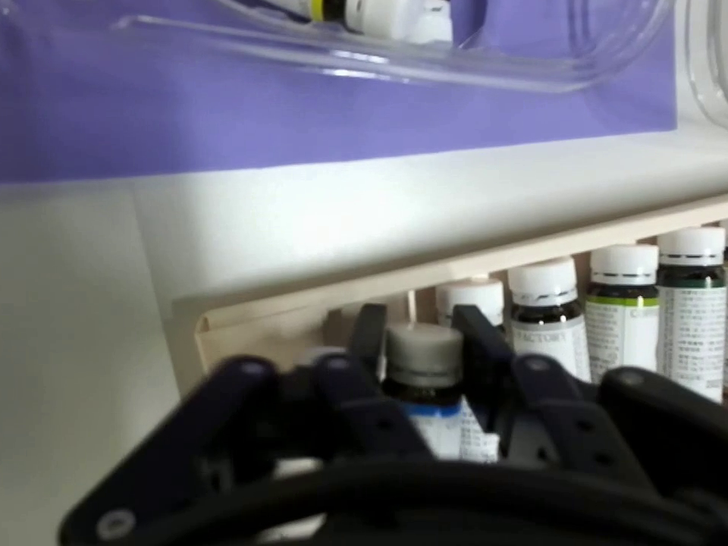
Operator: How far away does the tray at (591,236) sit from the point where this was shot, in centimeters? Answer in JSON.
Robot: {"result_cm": 20.5}
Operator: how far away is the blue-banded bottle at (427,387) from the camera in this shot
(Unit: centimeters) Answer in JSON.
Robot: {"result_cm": 15.8}
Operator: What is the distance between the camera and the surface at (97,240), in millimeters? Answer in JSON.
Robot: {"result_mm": 161}
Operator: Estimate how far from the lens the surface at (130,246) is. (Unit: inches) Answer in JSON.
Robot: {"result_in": 6.5}
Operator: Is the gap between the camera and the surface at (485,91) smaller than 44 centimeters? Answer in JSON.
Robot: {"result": true}
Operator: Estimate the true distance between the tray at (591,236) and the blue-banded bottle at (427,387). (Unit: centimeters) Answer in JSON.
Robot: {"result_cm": 9.1}
